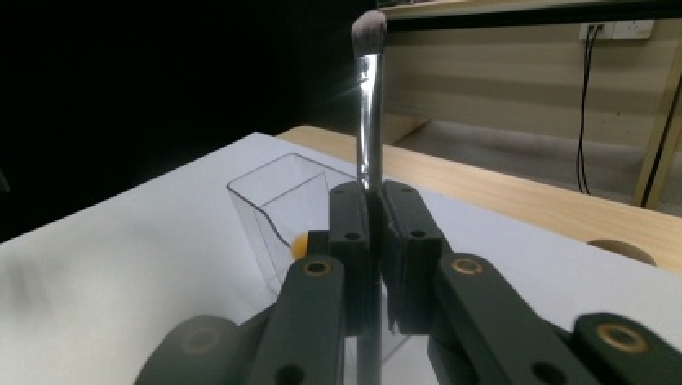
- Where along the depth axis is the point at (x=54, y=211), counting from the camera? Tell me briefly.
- The point at (x=54, y=211) has a depth from the camera of 91.3cm.
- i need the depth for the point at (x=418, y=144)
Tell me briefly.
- The camera is separated from the point at (x=418, y=144) by 198.3cm.
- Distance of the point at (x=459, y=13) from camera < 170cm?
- Yes
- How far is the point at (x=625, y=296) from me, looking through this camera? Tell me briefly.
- From where the picture was taken, the point at (x=625, y=296) is about 23.4cm away.
